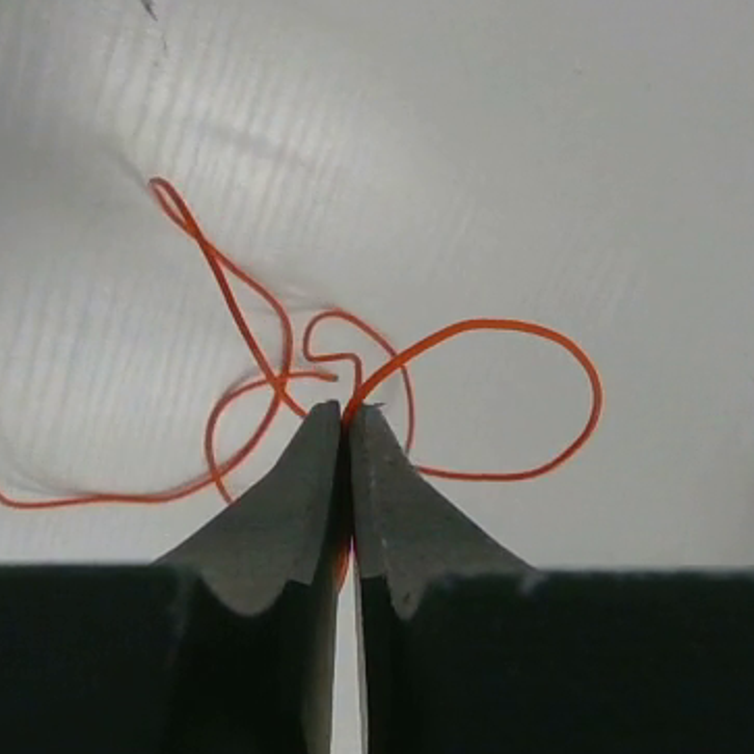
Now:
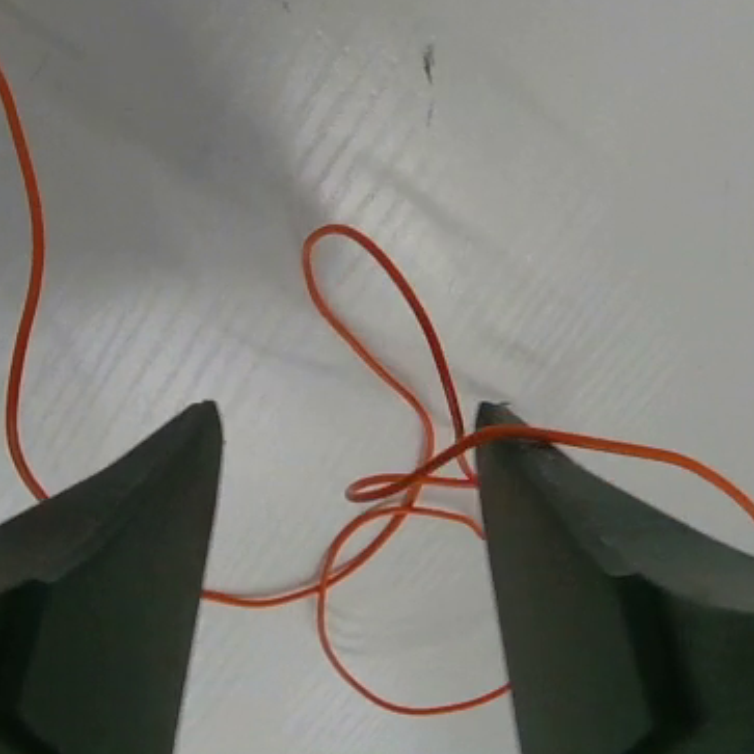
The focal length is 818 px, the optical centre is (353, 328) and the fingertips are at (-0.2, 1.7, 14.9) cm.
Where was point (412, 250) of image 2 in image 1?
[189, 163]
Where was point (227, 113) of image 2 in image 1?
out of view
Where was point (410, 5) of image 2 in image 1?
out of view
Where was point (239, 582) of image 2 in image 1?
[145, 483]
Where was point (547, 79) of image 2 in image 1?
out of view
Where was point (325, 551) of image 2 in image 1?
[208, 443]
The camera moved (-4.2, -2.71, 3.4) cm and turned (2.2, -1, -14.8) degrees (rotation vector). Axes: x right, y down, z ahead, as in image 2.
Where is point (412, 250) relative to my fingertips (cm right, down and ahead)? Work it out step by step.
Match in image 1: (189, 163)
Lens distortion: small
With the camera's turn undone = (189, 163) rotated by (-2.2, 1, 14.8) degrees = (248, 161)
Disparity in x = 248 - 412 = -164 px
Pixels from centre = 248 - 353 = -105 px
Depth = (focal length * move right - pixels from centre * move ahead) / disparity = (818 * (-4.2) - (-105) * 3.4) / (-164) = (-3435.6 - (-357)) / (-164) = -3078.6 / (-164) = 18.8 cm
Right of the camera = (x - centre x) * depth / focal length = (412 - 353) * 18.8 / 818 = 1.4 cm
Down from the camera = (y - centre y) * depth / focal length = (250 - 328) * 18.8 / 818 = -1.8 cm
From the fingertips = (right, down, depth) - fingertips = (1.4, -1.8, 18.8) - (-0.2, 1.7, 14.9) = (1.6, -3.5, 3.9) cm
Between the fingers? no
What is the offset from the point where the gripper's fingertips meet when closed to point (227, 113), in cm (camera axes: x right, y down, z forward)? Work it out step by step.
Match in image 1: out of view, so can't triangulate
Depth by eye: about 16.4 cm
Right of the camera = (x - centre x) * depth / focal length = (227 - 353) * 16.4 / 818 = -2.5 cm
Down from the camera = (y - centre y) * depth / focal length = (113 - 328) * 16.4 / 818 = -4.3 cm
From the fingertips = (right, down, depth) - fingertips = (-2.5, -4.3, 16.4) - (-0.2, 1.7, 14.9) = (-2.3, -6.0, 1.5) cm
Between the fingers? no
